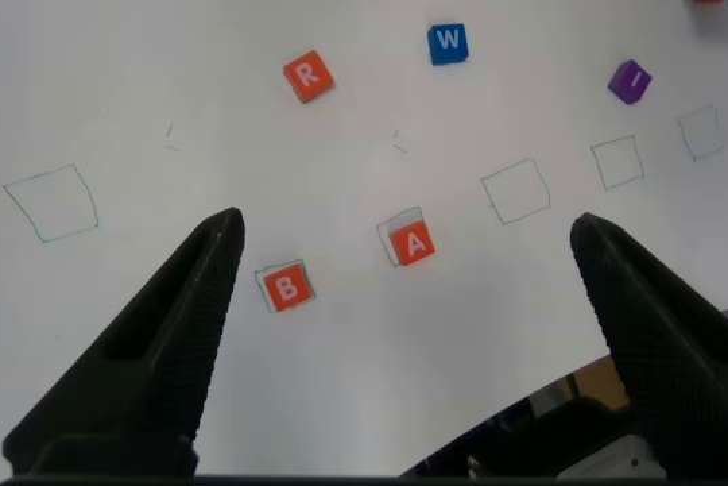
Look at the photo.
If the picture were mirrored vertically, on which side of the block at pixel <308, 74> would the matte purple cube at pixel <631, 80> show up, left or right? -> Right
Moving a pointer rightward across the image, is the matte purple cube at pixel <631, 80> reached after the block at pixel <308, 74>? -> Yes
